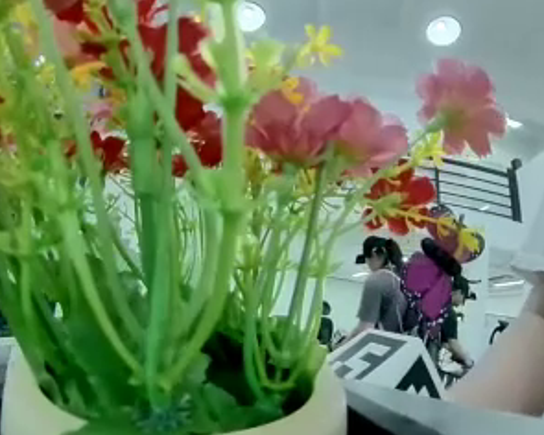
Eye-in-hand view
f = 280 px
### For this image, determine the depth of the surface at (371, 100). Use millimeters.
4888

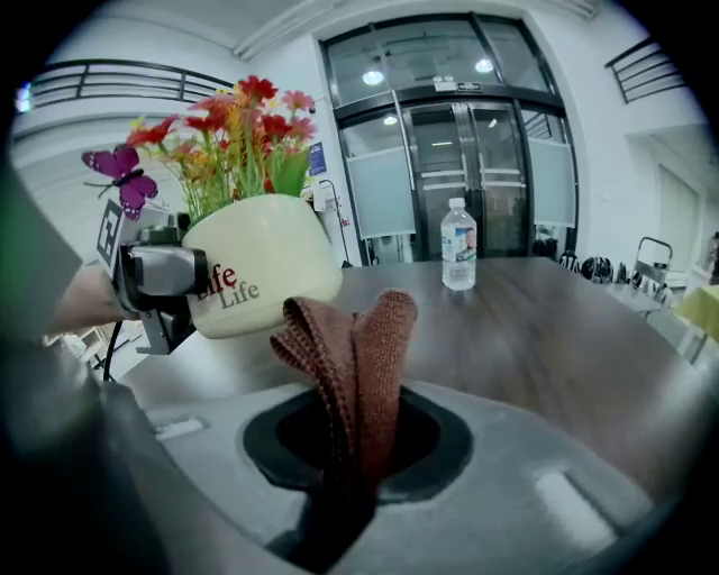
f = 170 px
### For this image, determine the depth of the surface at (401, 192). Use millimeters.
2179

